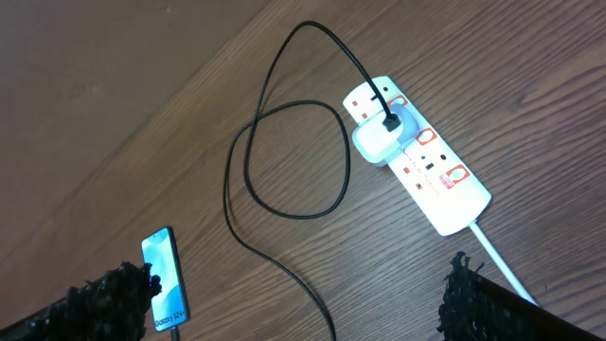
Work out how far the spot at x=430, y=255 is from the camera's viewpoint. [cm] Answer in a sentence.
The distance from the camera to the spot at x=430, y=255 comes out to 34.7 centimeters.

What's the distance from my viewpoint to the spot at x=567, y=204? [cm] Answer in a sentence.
Along the camera's viewing axis, the spot at x=567, y=204 is 30.0 centimeters out.

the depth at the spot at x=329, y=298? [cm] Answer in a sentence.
The spot at x=329, y=298 appears at a camera distance of 39.0 centimeters.

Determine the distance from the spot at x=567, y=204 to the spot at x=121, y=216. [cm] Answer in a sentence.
The distance from the spot at x=567, y=204 to the spot at x=121, y=216 is 69.2 centimeters.

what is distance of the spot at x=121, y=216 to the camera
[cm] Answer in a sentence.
From the lens, the spot at x=121, y=216 is about 60.6 centimeters away.

